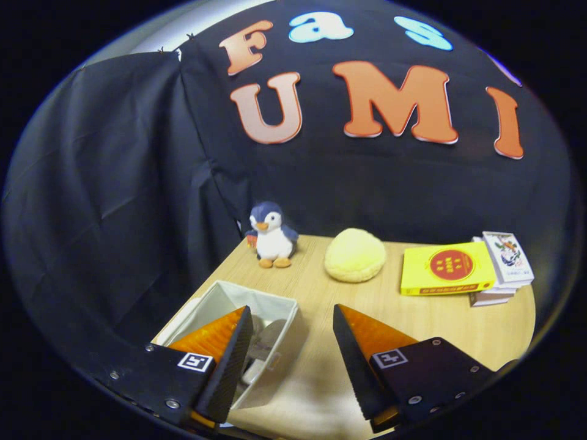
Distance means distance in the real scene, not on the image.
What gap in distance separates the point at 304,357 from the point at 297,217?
648 mm

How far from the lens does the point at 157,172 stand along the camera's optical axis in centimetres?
74.6

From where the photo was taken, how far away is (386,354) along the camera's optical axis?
6.4cm

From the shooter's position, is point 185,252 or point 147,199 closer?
point 147,199

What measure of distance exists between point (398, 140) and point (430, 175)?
0.162 meters

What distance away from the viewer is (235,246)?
109.1 cm

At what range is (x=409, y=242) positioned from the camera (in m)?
0.663

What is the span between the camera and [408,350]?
0.062 m

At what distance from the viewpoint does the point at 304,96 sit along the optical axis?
54.6 centimetres

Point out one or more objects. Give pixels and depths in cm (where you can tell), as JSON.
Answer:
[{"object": "yellow book", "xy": [447, 267], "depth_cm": 39.3}, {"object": "storage box", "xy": [288, 314]}, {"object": "yellow round cushion", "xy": [354, 255], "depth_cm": 47.4}, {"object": "wooden table", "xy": [432, 318], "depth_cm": 34.2}]

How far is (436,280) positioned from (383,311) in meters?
0.160

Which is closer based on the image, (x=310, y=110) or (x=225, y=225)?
(x=310, y=110)

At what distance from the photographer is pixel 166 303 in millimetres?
780

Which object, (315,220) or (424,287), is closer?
(424,287)

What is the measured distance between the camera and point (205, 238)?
0.960 meters

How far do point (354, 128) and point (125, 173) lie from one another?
35.13 inches

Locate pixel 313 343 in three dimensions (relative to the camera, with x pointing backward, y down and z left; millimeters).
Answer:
(-369, 316, -46)

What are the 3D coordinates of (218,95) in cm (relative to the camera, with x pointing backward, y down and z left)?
(-66.5, -62.9, 32.1)
